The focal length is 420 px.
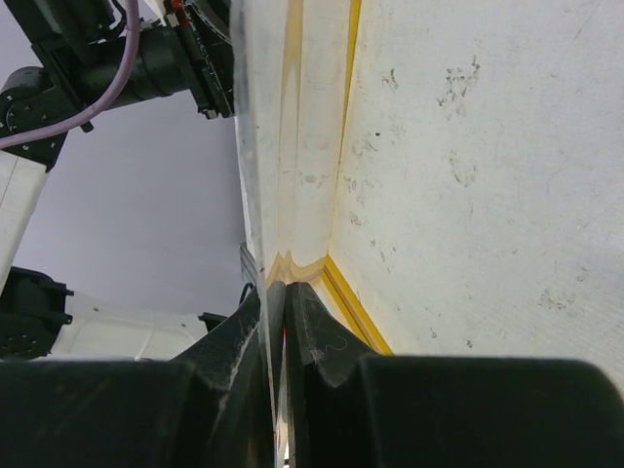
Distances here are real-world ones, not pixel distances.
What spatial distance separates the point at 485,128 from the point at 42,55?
1.104 feet

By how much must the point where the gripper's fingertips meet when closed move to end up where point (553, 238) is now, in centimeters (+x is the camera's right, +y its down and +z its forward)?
(12.5, -1.6, 5.7)

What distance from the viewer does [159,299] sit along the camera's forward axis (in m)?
0.89

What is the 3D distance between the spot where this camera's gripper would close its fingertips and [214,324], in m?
0.50

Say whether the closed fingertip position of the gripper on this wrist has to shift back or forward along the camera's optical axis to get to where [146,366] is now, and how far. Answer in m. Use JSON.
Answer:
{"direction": "back", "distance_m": 0.115}

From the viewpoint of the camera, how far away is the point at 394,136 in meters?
0.31

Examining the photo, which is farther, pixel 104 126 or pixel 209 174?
pixel 209 174

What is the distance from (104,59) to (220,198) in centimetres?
52.3

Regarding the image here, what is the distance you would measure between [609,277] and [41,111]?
16.20 inches

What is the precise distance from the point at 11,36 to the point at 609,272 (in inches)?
32.04

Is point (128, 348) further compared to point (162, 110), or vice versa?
point (162, 110)

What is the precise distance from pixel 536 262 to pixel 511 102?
0.08 metres

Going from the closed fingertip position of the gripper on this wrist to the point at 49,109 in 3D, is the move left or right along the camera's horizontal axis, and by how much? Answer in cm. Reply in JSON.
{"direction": "left", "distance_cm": 21.4}

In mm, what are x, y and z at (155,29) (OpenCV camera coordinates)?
(-127, -166, 336)

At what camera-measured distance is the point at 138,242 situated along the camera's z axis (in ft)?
2.71

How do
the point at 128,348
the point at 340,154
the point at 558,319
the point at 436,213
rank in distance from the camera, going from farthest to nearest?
the point at 128,348 > the point at 340,154 > the point at 436,213 > the point at 558,319

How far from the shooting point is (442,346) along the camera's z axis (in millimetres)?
305

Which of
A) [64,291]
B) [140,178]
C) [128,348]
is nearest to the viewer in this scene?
[64,291]

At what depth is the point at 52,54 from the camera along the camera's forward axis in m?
0.33

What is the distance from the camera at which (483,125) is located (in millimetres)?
233

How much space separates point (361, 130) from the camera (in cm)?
35.5

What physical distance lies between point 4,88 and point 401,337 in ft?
1.30

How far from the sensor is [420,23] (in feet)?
0.87

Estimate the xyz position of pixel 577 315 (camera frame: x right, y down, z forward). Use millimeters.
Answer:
(123, 38, 201)

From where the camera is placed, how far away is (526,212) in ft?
0.71

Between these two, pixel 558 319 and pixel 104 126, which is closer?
pixel 558 319

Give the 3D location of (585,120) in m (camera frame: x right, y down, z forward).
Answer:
(0.115, -0.048, 0.182)
